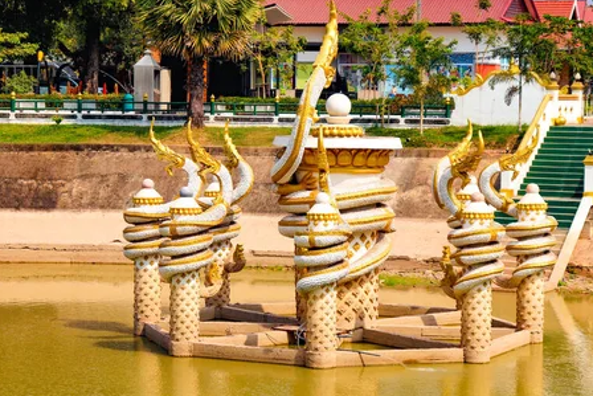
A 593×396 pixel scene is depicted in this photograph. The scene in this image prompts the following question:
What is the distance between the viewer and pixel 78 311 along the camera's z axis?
1053 inches

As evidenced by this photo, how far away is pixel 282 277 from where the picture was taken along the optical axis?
106 ft

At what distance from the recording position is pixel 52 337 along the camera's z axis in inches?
937

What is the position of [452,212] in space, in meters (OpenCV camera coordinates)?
(2.77, 0.26, 23.94)

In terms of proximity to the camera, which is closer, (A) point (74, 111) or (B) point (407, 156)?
(B) point (407, 156)

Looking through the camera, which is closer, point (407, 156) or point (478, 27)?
point (407, 156)

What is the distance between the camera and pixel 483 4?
53.6m

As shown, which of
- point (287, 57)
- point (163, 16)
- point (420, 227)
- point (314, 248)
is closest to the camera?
point (314, 248)

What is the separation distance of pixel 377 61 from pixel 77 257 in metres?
16.0

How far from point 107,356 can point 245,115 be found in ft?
82.0

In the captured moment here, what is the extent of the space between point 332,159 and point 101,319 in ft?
19.7

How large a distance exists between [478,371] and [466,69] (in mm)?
35097

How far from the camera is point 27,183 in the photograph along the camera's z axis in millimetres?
39592

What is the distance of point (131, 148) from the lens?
40896 millimetres

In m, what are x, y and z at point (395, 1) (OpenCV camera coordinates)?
(4.23, -8.41, 57.52)

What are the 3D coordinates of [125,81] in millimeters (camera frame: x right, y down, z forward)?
(-8564, -5823, 67446)

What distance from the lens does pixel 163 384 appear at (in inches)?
781

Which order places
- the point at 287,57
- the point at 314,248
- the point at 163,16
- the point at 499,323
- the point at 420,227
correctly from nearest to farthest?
the point at 314,248 < the point at 499,323 < the point at 420,227 < the point at 163,16 < the point at 287,57

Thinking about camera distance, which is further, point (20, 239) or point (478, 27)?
point (478, 27)

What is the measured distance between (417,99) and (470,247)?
927 inches

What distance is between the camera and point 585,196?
33834 mm

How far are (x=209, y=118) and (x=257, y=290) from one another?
18.0m

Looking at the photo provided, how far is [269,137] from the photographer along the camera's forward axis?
43.7 m
